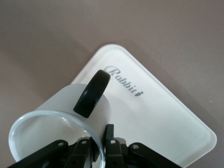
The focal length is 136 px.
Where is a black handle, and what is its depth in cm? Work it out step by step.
Position in the image: (93, 92)
Endpoints: (80, 114), (105, 72)
Apparent span = sqrt((105 - 80)**2 + (114 - 72)**2) = 49 px
Actual span ~ 4.4 cm
Depth = focal length * actual span / apparent span = 136 * 4.4 / 49 = 12.2 cm
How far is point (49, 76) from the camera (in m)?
0.27
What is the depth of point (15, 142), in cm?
14.0
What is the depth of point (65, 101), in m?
0.13
